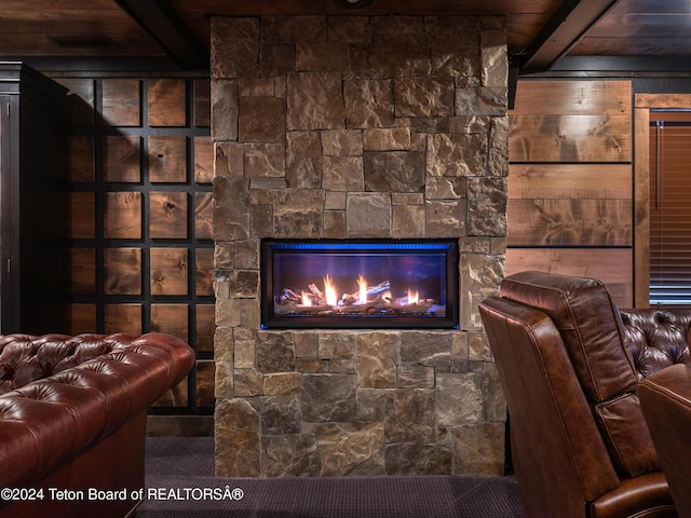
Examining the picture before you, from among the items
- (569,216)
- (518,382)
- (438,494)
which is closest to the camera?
(518,382)

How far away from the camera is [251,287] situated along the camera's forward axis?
2703 millimetres

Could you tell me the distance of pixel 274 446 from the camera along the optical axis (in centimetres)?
269

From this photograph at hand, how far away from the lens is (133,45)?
312 centimetres

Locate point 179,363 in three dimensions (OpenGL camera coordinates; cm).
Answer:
(-59, -37, -187)

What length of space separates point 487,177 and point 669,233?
5.04 feet

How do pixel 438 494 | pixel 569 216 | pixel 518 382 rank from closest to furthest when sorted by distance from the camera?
1. pixel 518 382
2. pixel 438 494
3. pixel 569 216

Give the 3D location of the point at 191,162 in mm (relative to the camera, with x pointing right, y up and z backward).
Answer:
(-970, 609, -3330)

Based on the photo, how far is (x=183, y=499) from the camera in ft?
8.13

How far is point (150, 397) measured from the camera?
5.45ft

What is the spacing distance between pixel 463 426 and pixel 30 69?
10.0ft

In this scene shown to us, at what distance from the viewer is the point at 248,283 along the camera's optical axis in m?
2.70

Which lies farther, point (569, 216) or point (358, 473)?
point (569, 216)

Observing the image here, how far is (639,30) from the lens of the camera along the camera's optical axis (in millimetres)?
2891

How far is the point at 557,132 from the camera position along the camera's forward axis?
10.7 feet

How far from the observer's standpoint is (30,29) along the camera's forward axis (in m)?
2.91

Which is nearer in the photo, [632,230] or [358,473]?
[358,473]

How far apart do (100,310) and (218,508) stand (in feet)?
5.26

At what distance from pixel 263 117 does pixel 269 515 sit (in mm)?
1874

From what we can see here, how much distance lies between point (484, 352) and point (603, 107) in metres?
1.75

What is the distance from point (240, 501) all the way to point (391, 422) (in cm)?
81

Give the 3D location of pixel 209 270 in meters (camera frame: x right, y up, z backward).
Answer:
(-0.85, -0.07, -3.33)

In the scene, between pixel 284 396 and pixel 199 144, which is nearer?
pixel 284 396
